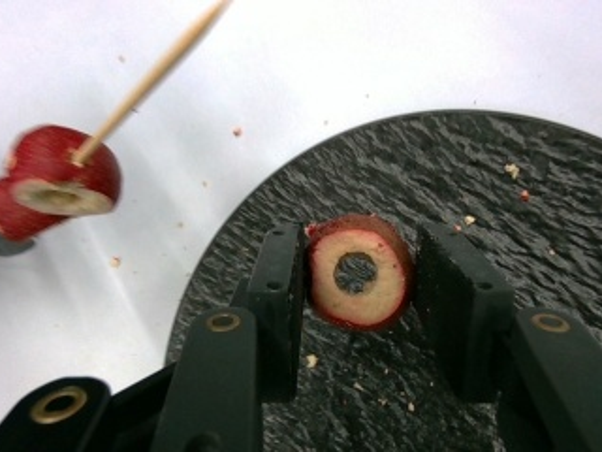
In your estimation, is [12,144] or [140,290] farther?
[12,144]

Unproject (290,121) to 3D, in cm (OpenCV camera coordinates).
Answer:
(-0.5, -5.3, 20.7)

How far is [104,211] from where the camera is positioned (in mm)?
134

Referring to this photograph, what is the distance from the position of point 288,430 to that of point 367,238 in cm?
10.6

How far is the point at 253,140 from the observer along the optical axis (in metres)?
0.211

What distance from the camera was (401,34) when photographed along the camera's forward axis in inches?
7.87

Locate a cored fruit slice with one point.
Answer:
(360, 274)

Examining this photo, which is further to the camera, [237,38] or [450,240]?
[237,38]

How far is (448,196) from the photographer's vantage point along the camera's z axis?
155 mm

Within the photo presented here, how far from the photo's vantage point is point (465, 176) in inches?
6.02

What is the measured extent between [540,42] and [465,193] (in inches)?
3.34

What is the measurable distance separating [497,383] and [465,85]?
5.95 inches

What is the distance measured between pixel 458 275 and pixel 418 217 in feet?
0.286

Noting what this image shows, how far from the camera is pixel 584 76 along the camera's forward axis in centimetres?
16.4

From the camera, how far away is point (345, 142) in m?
0.168

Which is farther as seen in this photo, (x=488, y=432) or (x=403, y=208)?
(x=403, y=208)

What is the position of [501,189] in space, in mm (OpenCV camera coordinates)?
(75, -14, 148)

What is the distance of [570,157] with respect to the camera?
0.453ft
